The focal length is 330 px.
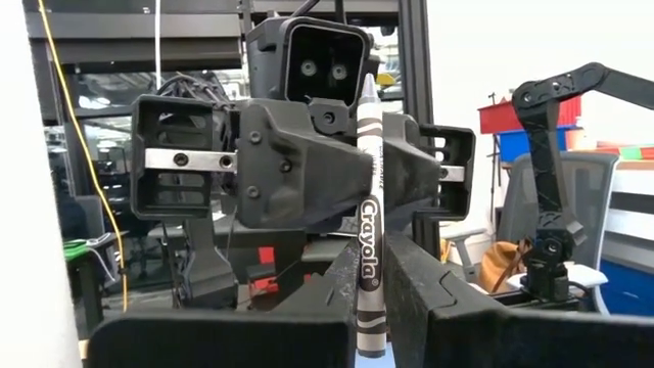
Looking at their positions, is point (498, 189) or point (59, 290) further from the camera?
point (498, 189)

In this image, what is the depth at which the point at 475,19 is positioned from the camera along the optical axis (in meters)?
2.788

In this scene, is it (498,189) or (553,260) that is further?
(498,189)

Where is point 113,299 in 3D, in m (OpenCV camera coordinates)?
(-1.642, 0.849, 2.494)

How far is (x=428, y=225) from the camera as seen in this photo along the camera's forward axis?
0.532 metres

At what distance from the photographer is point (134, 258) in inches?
121.56

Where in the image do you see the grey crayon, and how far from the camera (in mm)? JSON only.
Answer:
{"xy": [369, 204], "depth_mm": 101}

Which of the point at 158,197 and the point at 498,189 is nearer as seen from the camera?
the point at 158,197

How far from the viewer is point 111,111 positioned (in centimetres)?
291.9

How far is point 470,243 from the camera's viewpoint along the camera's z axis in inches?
60.98

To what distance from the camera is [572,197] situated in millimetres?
1099

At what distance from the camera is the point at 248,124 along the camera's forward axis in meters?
0.146

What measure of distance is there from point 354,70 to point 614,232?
2867 mm

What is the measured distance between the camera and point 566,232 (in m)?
0.557

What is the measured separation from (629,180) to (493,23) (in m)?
1.567

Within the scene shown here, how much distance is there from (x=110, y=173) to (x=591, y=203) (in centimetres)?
343.4

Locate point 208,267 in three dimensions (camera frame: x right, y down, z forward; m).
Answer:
(-0.177, 0.117, 0.485)

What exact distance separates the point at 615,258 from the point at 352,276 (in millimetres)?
2549
